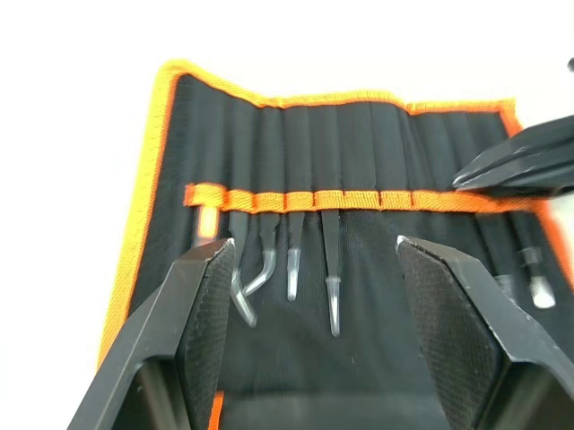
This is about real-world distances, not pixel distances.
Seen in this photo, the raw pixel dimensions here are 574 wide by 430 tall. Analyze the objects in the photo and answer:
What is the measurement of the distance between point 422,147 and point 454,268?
145mm

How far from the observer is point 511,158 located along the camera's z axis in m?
0.170

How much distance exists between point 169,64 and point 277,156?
8.6 cm

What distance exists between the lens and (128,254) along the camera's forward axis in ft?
0.520

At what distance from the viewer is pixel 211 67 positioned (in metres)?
0.206

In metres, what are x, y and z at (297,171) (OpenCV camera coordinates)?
(0.006, -0.022, 0.187)

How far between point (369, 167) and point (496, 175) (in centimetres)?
6.2

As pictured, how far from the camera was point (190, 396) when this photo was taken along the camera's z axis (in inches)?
2.46

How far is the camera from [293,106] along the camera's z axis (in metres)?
0.209

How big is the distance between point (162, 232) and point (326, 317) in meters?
0.085

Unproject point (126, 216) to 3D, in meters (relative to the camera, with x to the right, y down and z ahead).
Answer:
(-0.075, 0.001, 0.165)

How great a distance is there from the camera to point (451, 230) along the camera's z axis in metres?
0.181

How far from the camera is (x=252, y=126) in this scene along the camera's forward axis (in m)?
0.196

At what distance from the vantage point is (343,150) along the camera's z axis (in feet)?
0.644

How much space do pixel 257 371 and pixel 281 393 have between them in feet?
0.043

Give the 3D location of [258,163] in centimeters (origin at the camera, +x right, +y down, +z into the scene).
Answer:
(-1.4, -2.6, 18.7)

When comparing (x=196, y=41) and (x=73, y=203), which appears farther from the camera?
(x=196, y=41)

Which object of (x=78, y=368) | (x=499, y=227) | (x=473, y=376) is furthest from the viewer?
(x=499, y=227)

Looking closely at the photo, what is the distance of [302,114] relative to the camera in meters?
0.204

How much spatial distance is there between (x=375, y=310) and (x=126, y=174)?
0.448 ft

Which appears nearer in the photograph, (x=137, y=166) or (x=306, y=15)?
(x=137, y=166)

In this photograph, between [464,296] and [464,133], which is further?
[464,133]

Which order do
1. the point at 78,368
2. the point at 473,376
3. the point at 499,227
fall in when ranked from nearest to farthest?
the point at 473,376 → the point at 78,368 → the point at 499,227
